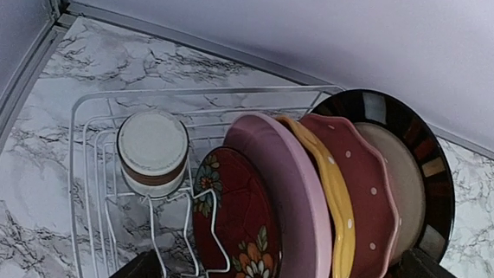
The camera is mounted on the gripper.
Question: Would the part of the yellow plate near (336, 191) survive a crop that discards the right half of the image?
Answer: no

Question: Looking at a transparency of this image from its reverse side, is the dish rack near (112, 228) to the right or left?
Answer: right

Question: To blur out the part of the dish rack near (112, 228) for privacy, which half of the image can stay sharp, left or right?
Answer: right

